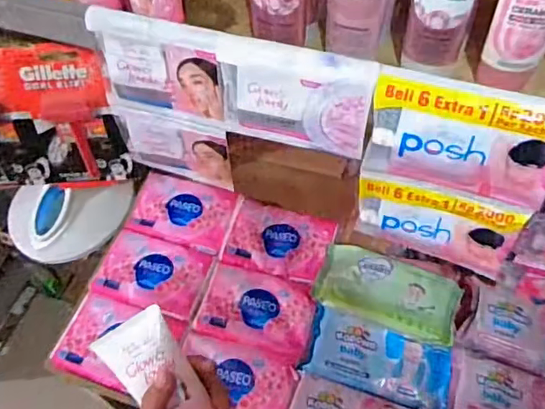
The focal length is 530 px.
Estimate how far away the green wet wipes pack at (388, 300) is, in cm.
70.0
